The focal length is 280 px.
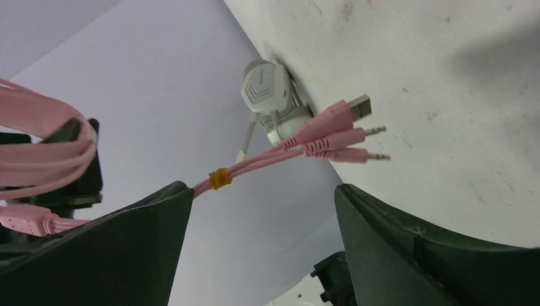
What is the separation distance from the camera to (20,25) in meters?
0.623

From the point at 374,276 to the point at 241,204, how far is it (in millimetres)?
629

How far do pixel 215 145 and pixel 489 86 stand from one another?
24.73 inches

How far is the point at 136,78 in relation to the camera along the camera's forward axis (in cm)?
71.3

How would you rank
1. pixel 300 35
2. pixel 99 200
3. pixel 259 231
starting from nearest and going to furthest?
pixel 99 200 < pixel 300 35 < pixel 259 231

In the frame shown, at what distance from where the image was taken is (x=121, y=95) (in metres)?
0.713

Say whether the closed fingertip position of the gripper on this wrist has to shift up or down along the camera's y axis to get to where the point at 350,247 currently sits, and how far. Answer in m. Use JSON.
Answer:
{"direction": "down", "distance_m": 0.024}

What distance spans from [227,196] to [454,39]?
0.631 m

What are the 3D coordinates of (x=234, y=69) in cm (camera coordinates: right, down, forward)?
(-8.8, -21.5, 71.3)

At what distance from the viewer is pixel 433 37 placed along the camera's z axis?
14.7 centimetres

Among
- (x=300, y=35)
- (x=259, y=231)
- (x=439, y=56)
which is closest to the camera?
(x=439, y=56)

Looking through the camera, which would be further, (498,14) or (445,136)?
(445,136)

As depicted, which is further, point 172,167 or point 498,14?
point 172,167

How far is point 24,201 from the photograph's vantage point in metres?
0.258

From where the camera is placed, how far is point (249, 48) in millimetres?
712

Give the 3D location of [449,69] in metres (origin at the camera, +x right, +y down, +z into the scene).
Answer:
(0.099, -0.045, 0.150)

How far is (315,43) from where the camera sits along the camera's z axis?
308 millimetres

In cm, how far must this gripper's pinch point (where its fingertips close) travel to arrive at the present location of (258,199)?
57.1

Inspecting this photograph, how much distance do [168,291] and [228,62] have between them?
26.24 inches

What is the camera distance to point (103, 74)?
0.714m

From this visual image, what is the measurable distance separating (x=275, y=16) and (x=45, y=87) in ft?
2.230

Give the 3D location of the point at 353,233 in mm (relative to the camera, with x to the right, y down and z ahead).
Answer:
(37, 35, 119)

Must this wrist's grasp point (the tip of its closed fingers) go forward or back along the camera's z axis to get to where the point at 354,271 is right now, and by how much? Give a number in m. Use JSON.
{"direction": "back", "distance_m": 0.030}

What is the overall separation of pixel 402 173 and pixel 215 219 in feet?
1.721

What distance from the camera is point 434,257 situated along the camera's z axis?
0.062 meters

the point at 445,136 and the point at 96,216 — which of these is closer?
the point at 445,136

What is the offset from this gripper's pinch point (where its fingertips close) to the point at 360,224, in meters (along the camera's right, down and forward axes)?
(0.040, 0.011, -0.038)
